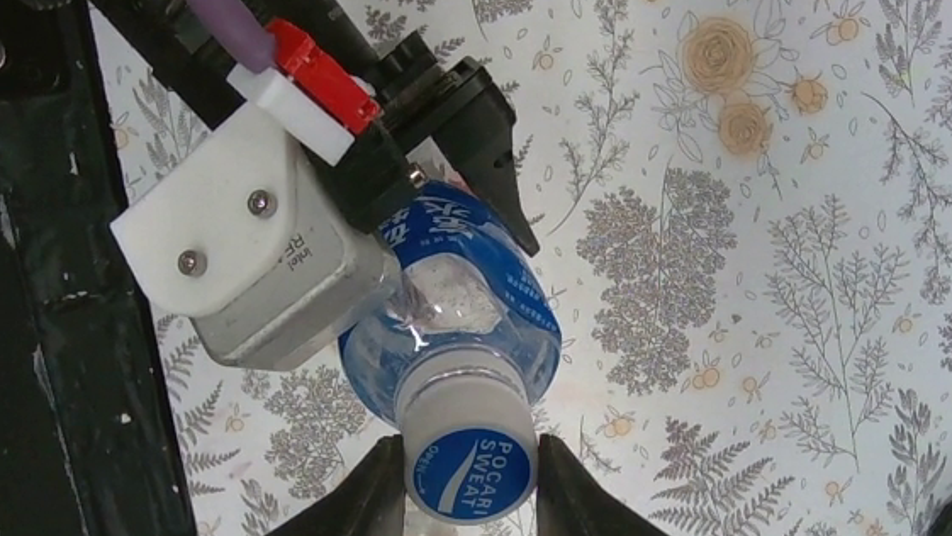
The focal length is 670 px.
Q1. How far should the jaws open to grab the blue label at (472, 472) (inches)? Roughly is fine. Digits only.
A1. 1

